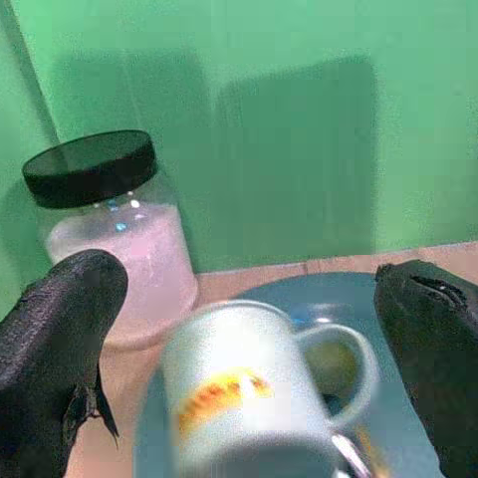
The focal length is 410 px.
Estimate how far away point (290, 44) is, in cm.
28.8
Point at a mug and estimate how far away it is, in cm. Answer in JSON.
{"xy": [245, 378], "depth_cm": 17.8}
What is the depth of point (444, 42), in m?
0.28
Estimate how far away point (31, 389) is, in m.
0.06
